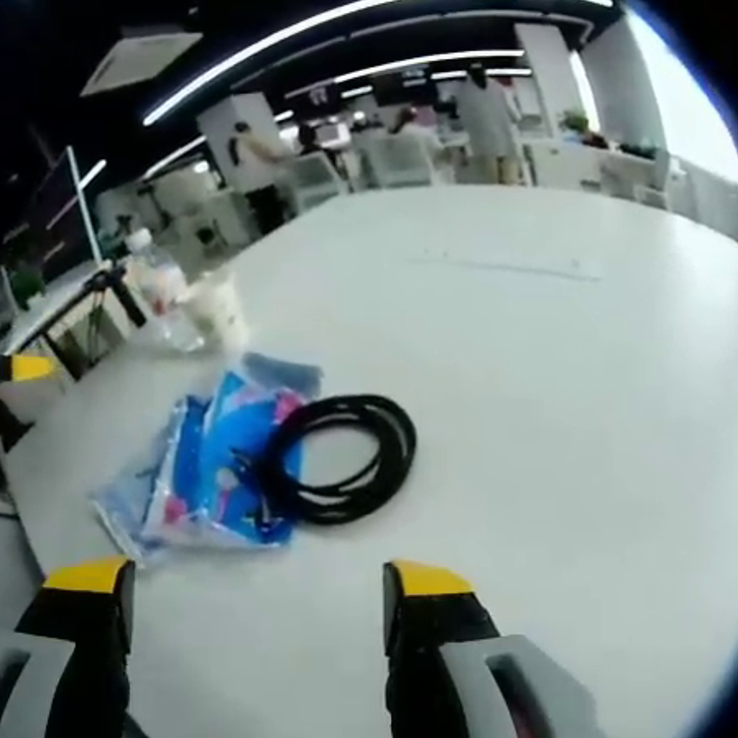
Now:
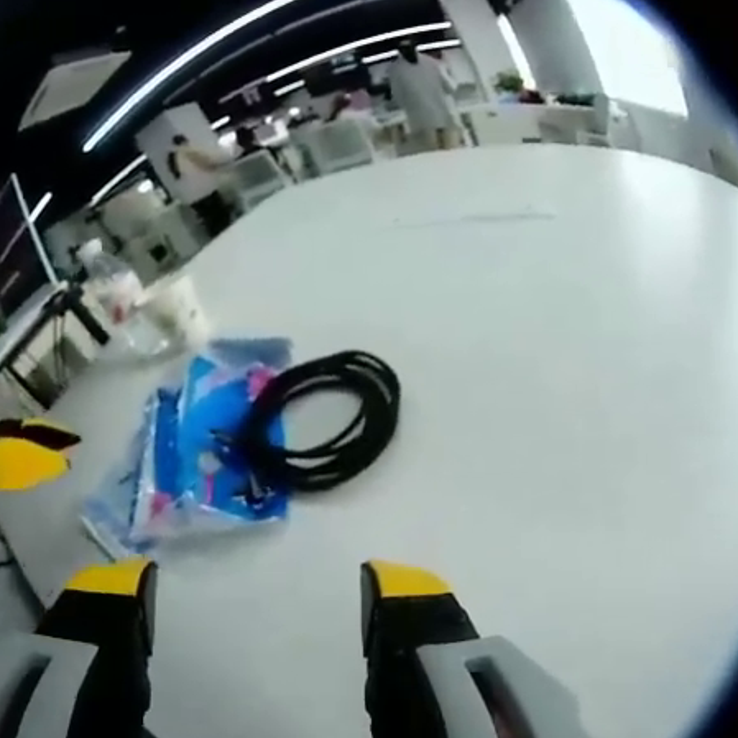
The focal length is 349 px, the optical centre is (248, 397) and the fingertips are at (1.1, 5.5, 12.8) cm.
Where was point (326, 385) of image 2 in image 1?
[346, 422]
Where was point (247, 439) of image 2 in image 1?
[264, 465]
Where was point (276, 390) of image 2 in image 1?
[300, 420]
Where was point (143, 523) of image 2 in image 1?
[156, 524]
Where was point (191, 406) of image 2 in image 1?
[217, 420]
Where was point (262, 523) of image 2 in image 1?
[268, 546]
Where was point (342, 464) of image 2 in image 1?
[350, 506]
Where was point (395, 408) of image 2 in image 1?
[409, 460]
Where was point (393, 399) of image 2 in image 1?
[408, 452]
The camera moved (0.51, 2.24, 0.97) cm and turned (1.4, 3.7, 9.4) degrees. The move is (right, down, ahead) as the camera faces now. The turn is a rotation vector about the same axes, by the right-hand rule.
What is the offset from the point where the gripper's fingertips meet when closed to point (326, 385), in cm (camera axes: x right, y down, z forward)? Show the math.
Match in image 1: (346, 422)
Lens distortion: small
Without the rotation = (346, 422) rotated by (-1.4, -3.7, -9.4) degrees = (326, 416)
Disparity in y = 416 - 385 = 31 px
Pixels from centre = 416 - 397 = 19 px
Depth = (focal length * move down - pixels from centre * move ahead) / disparity = (349 * 2.24 - 19 * 0.97) / 31 = (781.76 - 18.43) / 31 = 763.33 / 31 = 24.6 cm
Right of the camera = (x - centre x) * depth / focal length = (326 - 248) * 24.6 / 349 = 5.5 cm
Down from the camera = (y - centre y) * depth / focal length = (385 - 397) * 24.6 / 349 = -0.8 cm
From the fingertips = (right, down, depth) - fingertips = (5.5, -0.8, 24.6) - (1.1, 5.5, 12.8) = (4.4, -6.3, 11.8) cm
Between the fingers? no
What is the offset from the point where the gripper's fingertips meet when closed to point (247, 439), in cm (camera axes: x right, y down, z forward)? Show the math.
Match in image 1: (264, 465)
Lens distortion: small
Without the rotation = (264, 465) rotated by (-1.4, -3.7, -9.4) degrees = (253, 472)
Disparity in y = 472 - 439 = 33 px
Pixels from centre = 472 - 397 = 75 px
Depth = (focal length * move down - pixels from centre * move ahead) / disparity = (349 * 2.24 - 75 * 0.97) / 33 = (781.76 - 72.75) / 33 = 709.01 / 33 = 21.5 cm
Right of the camera = (x - centre x) * depth / focal length = (247 - 248) * 21.5 / 349 = -0.1 cm
Down from the camera = (y - centre y) * depth / focal length = (439 - 397) * 21.5 / 349 = 2.6 cm
From the fingertips = (right, down, depth) - fingertips = (-0.1, 2.6, 21.5) - (1.1, 5.5, 12.8) = (-1.2, -2.9, 8.7) cm
Between the fingers? no
